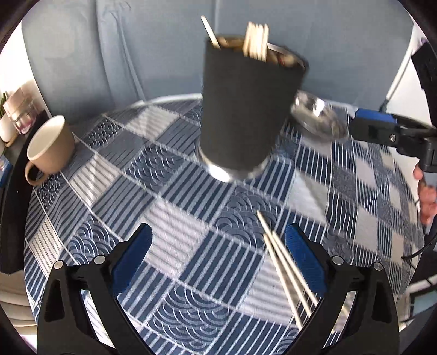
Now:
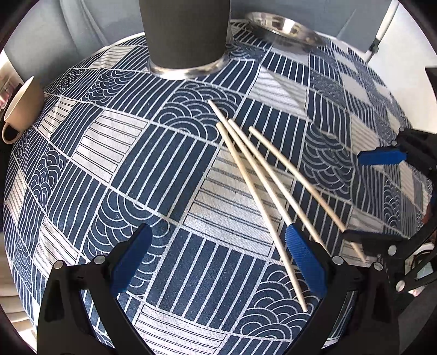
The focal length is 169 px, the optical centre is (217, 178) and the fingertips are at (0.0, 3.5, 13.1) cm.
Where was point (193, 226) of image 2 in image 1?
[244, 309]
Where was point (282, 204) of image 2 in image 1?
[306, 302]
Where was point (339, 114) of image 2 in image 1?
[349, 210]
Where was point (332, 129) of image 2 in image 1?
[342, 227]
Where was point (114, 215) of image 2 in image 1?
[182, 302]
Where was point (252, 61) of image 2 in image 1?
[289, 163]
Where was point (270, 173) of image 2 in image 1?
[301, 281]
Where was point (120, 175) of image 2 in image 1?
[186, 273]
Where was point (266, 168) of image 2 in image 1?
[299, 277]
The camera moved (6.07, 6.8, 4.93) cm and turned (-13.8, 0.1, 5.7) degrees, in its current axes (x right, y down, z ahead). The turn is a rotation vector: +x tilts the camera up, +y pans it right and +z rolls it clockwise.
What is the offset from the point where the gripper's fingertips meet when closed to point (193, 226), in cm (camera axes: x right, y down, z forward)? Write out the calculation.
Match in image 1: (244, 309)
Lens distortion: too large to triangulate
Depth by eye: about 12.3 cm
Right of the camera: about -1.9 cm
Down from the camera: about 3.7 cm
From the fingertips = (right, down, depth) - fingertips = (-1.9, 3.7, 12.3) - (0.0, 3.5, 13.1) = (-1.9, 0.2, -0.8) cm
Would closing now pinch that exact spot? yes
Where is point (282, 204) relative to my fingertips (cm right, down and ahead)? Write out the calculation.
Match in image 1: (306, 302)
Lens distortion: too large to triangulate
Depth by eye: about 12.9 cm
Right of the camera: about 5.2 cm
Down from the camera: about 2.1 cm
From the fingertips = (right, down, depth) - fingertips = (5.2, 2.1, 12.9) - (0.0, 3.5, 13.1) = (5.2, -1.4, -0.2) cm
Would closing now pinch that exact spot? no
